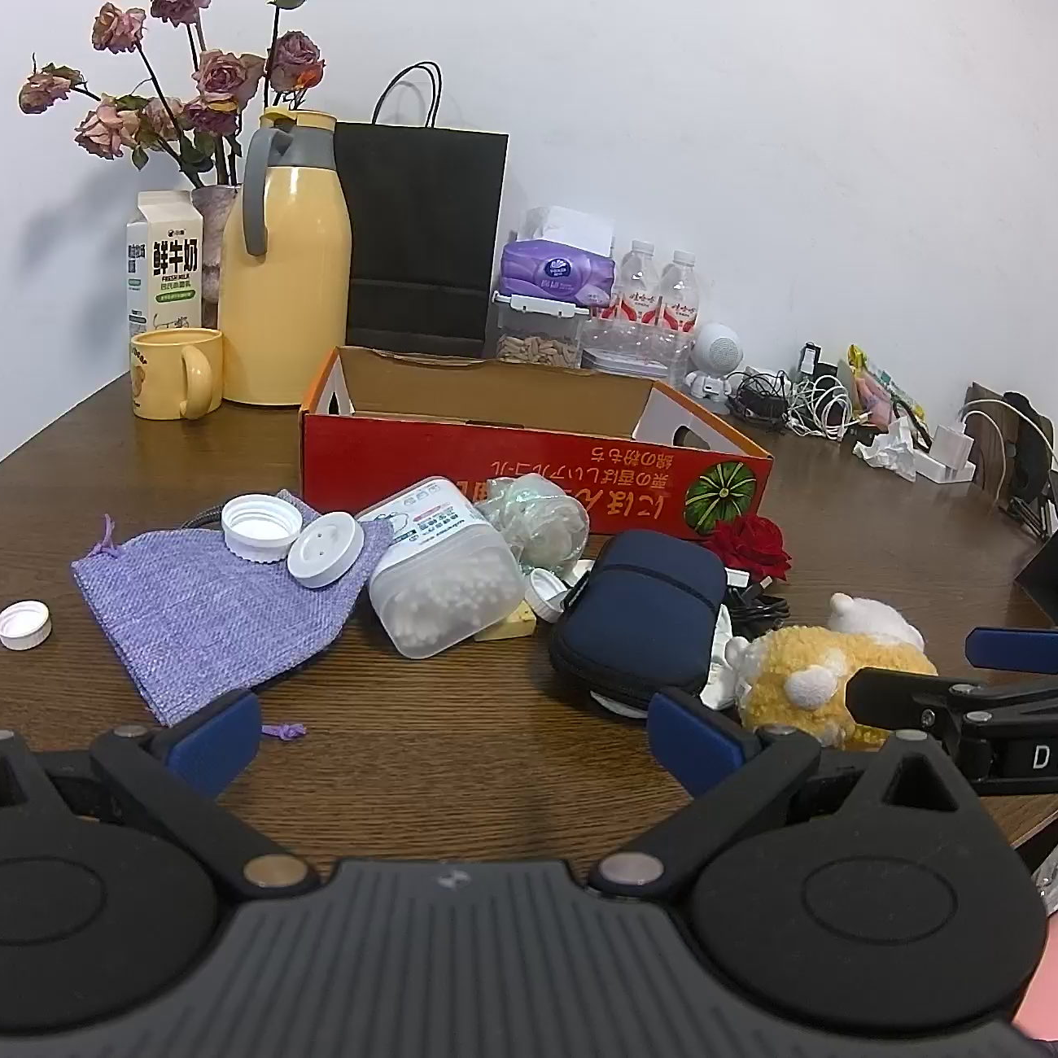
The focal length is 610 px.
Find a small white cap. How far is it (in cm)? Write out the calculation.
Location: (326, 548)
Edges: (296, 579), (356, 520)
Span in pixels = √((356 − 296)² + (579 − 520)²) = 84 px
Physical span ≈ 4.0 cm
Depth = focal length × physical span / span in pixels = 610 × 4.0 / 84 = 29.0 cm
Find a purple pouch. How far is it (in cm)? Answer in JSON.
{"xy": [534, 269], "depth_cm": 66.1}
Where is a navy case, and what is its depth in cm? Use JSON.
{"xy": [638, 622], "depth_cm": 25.2}
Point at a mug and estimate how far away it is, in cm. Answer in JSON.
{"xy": [177, 365], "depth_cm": 50.6}
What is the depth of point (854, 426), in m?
0.818
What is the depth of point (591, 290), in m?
0.662
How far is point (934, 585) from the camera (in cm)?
40.5
